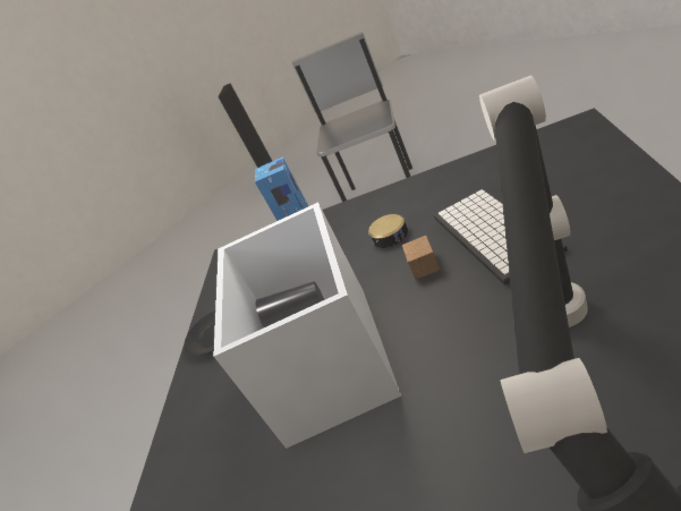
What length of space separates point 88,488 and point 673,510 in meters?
2.404

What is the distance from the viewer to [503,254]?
3.252 feet

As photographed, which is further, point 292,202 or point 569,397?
point 292,202

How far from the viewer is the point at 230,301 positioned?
896 millimetres

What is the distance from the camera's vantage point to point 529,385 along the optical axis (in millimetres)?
414

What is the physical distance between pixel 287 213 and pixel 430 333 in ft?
1.611

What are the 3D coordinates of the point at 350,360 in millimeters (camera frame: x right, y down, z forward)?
(15, 154, 798)

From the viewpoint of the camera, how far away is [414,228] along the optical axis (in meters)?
1.212

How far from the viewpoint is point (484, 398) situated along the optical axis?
2.575 feet

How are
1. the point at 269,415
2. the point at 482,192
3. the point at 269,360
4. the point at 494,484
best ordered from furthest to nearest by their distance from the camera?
the point at 482,192, the point at 269,415, the point at 269,360, the point at 494,484

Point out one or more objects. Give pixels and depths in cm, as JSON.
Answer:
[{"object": "can", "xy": [388, 230], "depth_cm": 118.1}, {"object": "box", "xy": [420, 257], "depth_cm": 103.9}]

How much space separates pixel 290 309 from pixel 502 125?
0.484 meters

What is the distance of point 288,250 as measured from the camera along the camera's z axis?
40.22 inches

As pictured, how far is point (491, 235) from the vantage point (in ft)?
3.450

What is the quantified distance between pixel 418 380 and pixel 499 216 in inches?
15.97

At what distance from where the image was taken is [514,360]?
2.671 feet

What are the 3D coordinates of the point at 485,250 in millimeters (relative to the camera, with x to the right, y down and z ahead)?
(274, -9, 1020)
